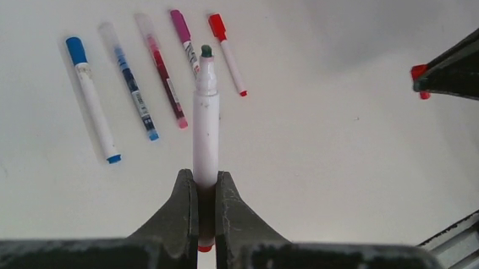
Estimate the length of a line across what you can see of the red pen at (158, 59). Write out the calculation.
Real span: about 14.6 cm
Edge pixels: (140, 14), (186, 126)
Apparent span = sqrt((186 - 140)^2 + (126 - 14)^2) = 121 px
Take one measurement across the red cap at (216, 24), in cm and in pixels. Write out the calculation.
Real span: about 3.4 cm
Edge pixels: (212, 14), (223, 40)
Apparent span = sqrt((223 - 212)^2 + (40 - 14)^2) = 28 px
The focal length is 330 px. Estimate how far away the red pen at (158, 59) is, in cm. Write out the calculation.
Depth = focal length * real span / apparent span = 330 * 14.6 / 121 = 39.8 cm
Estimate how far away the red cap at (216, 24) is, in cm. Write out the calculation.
Depth = focal length * real span / apparent span = 330 * 3.4 / 28 = 40.1 cm
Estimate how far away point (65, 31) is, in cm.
36.5
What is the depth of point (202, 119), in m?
0.11
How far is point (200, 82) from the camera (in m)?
0.11
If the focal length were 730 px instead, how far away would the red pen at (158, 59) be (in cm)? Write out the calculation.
Depth = focal length * real span / apparent span = 730 * 14.6 / 121 = 88.1 cm
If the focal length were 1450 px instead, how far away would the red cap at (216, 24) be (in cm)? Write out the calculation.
Depth = focal length * real span / apparent span = 1450 * 3.4 / 28 = 176.1 cm
